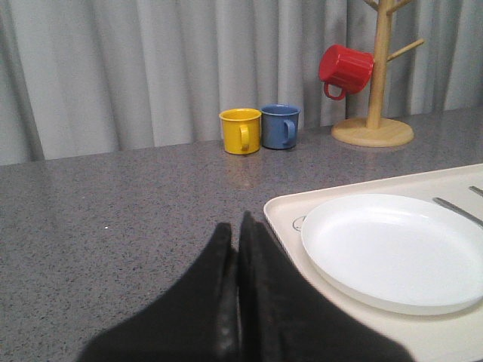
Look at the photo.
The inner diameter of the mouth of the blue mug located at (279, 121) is 6.9 cm.
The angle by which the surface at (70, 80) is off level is 89 degrees.
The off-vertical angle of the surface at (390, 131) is 88 degrees.
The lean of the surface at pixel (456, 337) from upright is 89 degrees.
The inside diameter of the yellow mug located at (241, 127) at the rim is 6.8 cm.
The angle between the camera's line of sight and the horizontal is 25 degrees.
